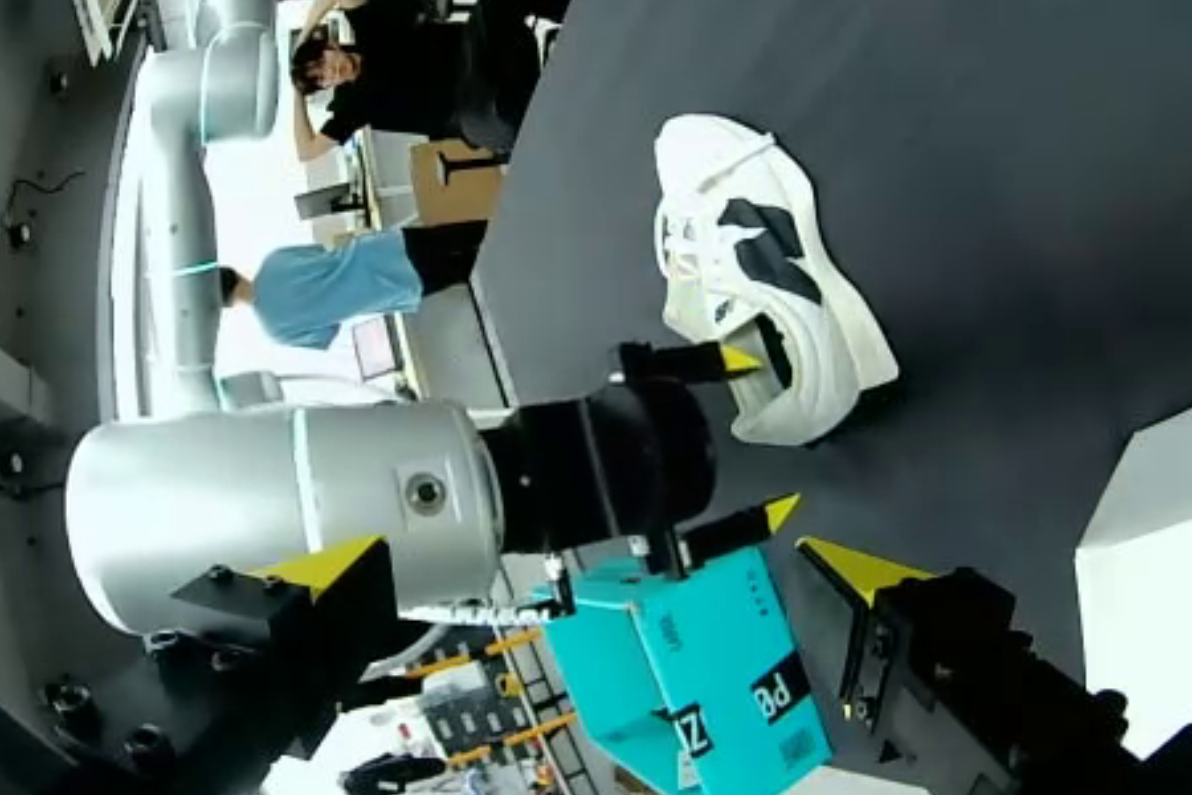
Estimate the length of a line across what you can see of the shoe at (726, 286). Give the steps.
Physical size ~ 13.0 cm
Edges: (665, 317), (820, 241)
Size in the image = sqrt((820 - 665)**2 + (317 - 241)**2) = 173 px
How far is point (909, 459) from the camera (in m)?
0.356
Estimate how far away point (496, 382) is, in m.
3.580
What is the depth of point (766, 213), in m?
0.386
